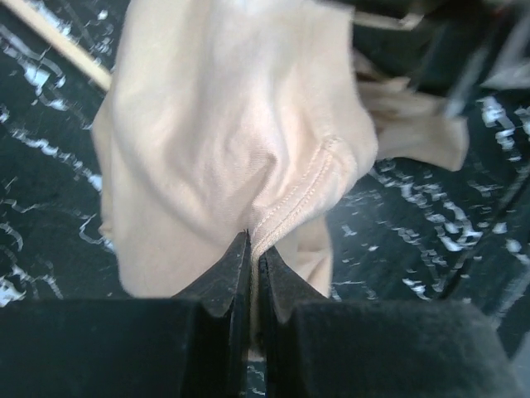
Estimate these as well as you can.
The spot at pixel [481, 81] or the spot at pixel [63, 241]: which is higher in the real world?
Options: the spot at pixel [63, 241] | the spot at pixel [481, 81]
the spot at pixel [481, 81]
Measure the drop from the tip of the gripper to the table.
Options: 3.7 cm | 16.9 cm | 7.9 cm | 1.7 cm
16.9 cm
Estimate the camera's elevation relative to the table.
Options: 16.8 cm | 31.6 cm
31.6 cm
